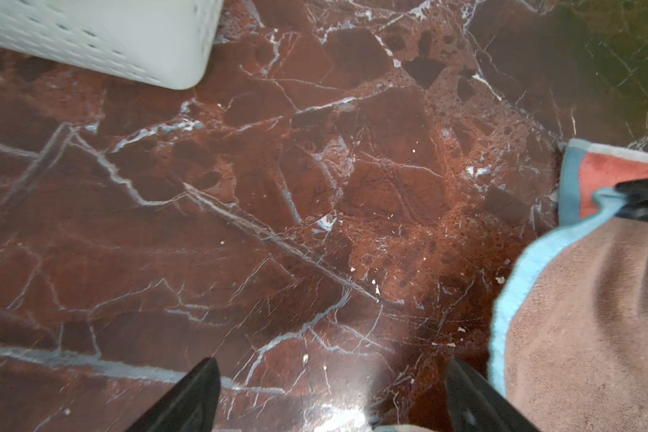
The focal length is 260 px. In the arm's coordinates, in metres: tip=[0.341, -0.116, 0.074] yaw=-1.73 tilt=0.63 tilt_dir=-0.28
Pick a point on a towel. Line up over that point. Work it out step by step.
Towel: at (602, 336)
Where the gripper would land: (321, 333)
Error right in the image ≈ 0.186 m
Error up in the image ≈ -0.005 m
Image right, in the arm's axes = (cos(yaw), sin(yaw)) = (cos(-1.73), sin(-1.73)) = (-0.159, -0.987)
Image up, in the arm's axes = (-sin(yaw), cos(yaw)) = (0.987, -0.159)
Move = error right × image right + error up × image up = 0.186 × (-0.159, -0.987) + (-0.005) × (0.987, -0.159) = (-0.035, -0.183) m
Target = tip + move = (0.341, -0.116) + (-0.035, -0.183) = (0.306, -0.299) m
Length of the move = √((-0.035)² + (-0.183)²) = 0.186 m
Lined up before the move (within 0.02 m)? 0.186 ≥ 0.02, so no
